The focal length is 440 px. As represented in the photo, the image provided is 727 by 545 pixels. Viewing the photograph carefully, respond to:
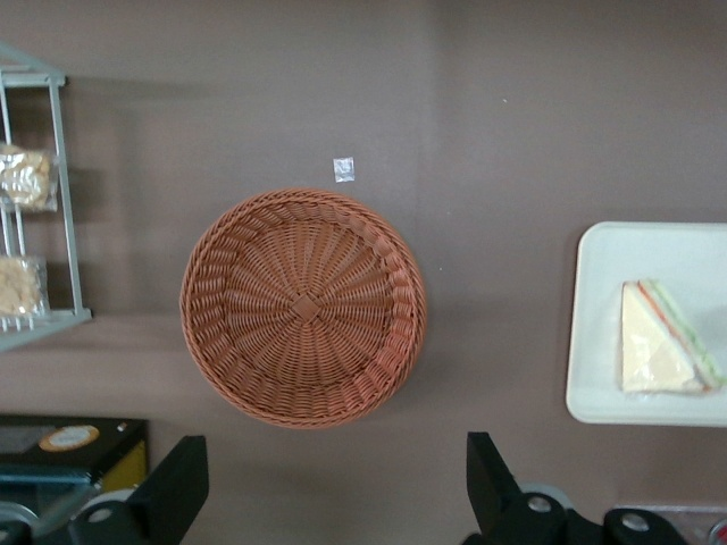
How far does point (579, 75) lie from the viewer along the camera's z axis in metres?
0.537

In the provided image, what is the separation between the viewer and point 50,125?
22.02 inches

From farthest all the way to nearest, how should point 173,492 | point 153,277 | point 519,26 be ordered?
1. point 153,277
2. point 519,26
3. point 173,492

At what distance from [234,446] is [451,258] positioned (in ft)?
1.292

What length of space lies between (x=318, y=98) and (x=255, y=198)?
0.507 ft

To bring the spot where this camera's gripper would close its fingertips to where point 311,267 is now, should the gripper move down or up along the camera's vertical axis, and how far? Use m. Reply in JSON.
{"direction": "up", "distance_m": 0.067}

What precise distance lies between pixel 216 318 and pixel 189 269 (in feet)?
0.251

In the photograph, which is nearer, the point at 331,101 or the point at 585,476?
the point at 331,101

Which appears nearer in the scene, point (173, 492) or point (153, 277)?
point (173, 492)

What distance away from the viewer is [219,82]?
54.9 cm

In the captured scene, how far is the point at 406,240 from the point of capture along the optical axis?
568 millimetres

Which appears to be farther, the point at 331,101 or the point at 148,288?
the point at 148,288

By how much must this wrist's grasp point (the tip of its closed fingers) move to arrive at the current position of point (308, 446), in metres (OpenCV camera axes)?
(-0.069, 0.179, 0.443)

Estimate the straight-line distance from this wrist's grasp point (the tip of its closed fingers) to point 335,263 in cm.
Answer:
40.3

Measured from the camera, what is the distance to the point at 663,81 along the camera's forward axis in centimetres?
53.6

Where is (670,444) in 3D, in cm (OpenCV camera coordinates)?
(41.2, 22.4, 59.3)

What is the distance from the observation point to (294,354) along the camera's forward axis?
1.887 ft

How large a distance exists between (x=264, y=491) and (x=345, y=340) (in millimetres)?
253

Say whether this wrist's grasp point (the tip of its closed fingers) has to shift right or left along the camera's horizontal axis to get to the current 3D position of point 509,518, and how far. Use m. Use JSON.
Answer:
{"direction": "right", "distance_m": 0.044}

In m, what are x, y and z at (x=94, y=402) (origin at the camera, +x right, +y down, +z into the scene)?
(-0.378, 0.171, 0.607)

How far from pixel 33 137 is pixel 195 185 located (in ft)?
0.709

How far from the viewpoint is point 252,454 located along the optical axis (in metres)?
0.610

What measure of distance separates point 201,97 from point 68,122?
17.6 cm

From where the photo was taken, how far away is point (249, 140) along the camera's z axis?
55.7cm

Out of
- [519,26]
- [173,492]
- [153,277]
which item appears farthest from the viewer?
[153,277]

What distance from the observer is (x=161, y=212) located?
571 millimetres

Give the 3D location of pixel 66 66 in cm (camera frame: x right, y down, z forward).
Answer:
(-37.8, -26.8, 55.1)
